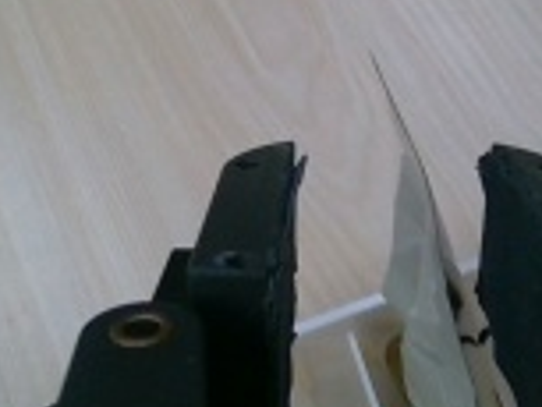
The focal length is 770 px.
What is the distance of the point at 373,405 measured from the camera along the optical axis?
27.3 centimetres

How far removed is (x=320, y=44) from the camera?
0.32 metres

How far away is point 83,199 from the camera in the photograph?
31.7 centimetres

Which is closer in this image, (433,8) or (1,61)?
(433,8)

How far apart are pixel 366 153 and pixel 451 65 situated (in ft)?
0.17

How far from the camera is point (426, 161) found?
29.7 centimetres

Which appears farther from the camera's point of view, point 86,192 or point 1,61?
point 1,61

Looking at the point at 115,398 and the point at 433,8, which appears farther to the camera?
the point at 433,8

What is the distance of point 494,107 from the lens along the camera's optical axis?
29.9 centimetres

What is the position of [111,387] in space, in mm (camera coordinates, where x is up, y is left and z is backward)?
(-14, 12, -63)

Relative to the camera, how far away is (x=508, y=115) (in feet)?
0.98

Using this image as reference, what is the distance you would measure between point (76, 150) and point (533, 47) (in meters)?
0.19

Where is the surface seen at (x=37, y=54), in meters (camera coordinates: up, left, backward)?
(0.066, 0.103, -0.342)

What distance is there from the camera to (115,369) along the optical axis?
65 millimetres

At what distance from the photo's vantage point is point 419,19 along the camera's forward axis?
0.32 m

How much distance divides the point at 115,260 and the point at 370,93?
121 millimetres

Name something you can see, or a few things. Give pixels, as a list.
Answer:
- pouch (430,256)

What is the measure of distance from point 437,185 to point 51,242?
0.15m
